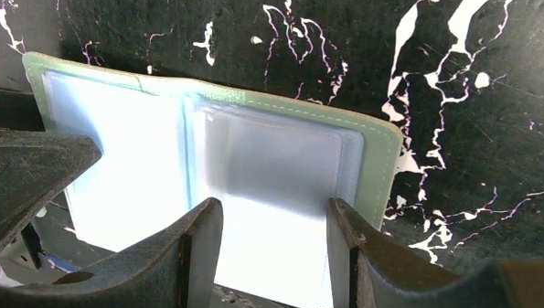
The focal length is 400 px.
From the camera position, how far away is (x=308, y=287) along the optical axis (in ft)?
0.584

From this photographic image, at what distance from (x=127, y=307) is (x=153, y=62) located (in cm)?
11.3

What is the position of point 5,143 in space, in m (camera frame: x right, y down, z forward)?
(-0.093, -0.003, 0.142)

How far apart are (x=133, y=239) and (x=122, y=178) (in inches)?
1.52

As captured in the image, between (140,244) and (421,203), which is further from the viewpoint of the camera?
(421,203)

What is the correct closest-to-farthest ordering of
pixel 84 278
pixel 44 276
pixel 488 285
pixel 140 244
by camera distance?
pixel 488 285 → pixel 84 278 → pixel 140 244 → pixel 44 276

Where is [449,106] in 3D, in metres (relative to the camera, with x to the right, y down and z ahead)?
(0.055, -0.015, 0.120)

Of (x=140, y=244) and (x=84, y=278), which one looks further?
(x=140, y=244)

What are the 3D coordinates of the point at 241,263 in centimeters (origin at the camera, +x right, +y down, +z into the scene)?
(-1.4, 5.1, 18.3)

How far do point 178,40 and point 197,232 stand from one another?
0.074 meters

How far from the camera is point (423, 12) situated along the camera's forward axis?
0.358ft

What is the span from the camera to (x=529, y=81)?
107mm

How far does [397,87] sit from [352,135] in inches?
0.88

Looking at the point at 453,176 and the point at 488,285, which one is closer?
the point at 488,285

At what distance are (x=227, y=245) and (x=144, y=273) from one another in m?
0.104

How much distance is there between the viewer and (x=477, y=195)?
132 millimetres

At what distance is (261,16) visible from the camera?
0.424ft

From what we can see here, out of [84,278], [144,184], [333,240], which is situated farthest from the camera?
[144,184]

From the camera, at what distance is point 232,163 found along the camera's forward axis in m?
0.157

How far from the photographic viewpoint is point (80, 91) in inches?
6.55

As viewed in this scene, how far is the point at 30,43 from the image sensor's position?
0.179 m

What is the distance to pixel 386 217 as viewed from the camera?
0.153 meters

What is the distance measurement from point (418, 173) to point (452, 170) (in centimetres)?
1.1
